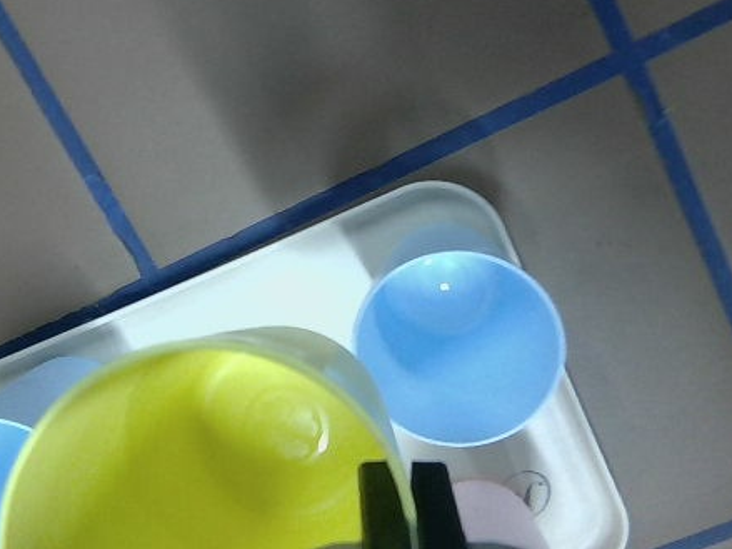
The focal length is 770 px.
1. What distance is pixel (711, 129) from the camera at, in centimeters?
34.0 centimeters
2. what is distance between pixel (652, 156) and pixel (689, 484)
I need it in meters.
0.167 meters
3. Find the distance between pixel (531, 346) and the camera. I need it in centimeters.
30.4 centimeters
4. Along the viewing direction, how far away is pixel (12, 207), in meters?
0.360 meters
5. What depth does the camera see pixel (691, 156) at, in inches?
13.5 inches
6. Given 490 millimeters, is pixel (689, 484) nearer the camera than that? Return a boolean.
true
